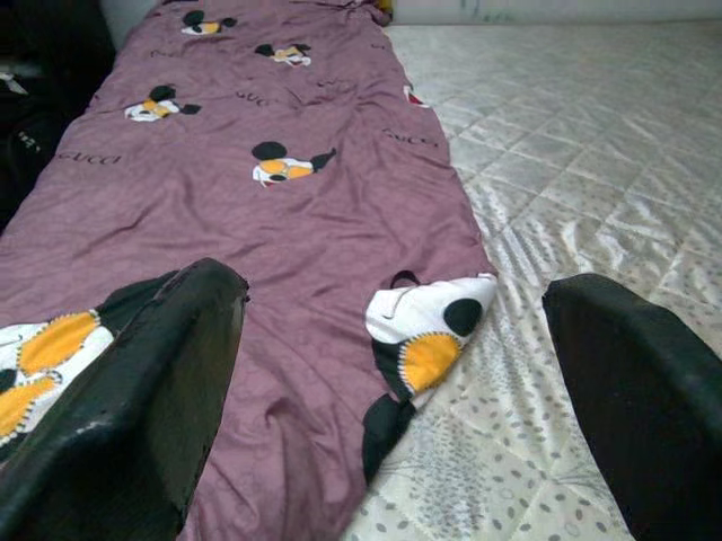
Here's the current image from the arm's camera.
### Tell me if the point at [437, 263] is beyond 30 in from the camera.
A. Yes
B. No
B.

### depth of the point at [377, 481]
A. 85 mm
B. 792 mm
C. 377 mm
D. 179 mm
C.

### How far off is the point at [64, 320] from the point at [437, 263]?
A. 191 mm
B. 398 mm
B.

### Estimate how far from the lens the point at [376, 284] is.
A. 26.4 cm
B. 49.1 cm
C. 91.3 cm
B.

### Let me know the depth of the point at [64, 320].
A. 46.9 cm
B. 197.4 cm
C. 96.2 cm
A.

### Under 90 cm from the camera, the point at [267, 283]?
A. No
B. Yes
B.

